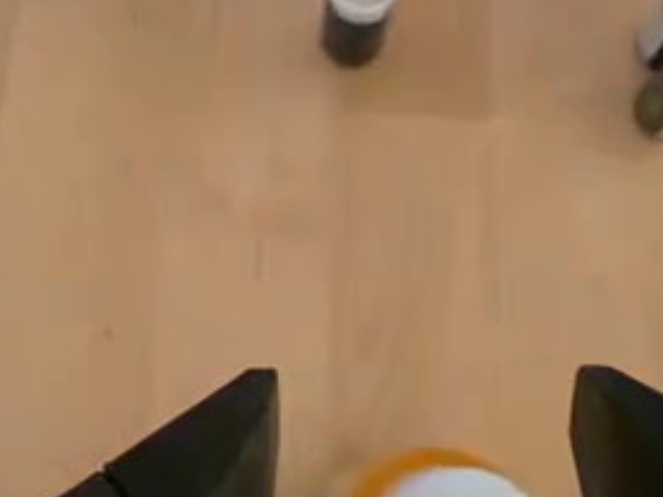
Could you estimate how far the spot at (211, 433) is from the camera, in centimetres? Round it. Spell it out. eight centimetres
I'd like the distance from the camera to the spot at (261, 313). I need it in centimetres. Round it. Spell it out. twenty-three centimetres
What's the straight distance from the spot at (261, 313) over to the spot at (310, 227), in centimetres? Round it. Spell it out. three centimetres
How far away does the spot at (276, 173) sit from the point where this was shot, in centimetres? Round it. Spell it out. twenty-five centimetres
depth from camera for the spot at (149, 217)
I need it in centimetres. Round it. Spell it out. twenty-four centimetres
Estimate the camera's range to the spot at (630, 199). I need it in centimetres. Round it. Spell it out. twenty-six centimetres
What's the range from the camera to the spot at (521, 89), in centimetres? Round it. Spell it out. twenty-six centimetres
How far is the spot at (310, 227) from where the picture was taken, in centimetres? Round it. Spell it out. twenty-four centimetres
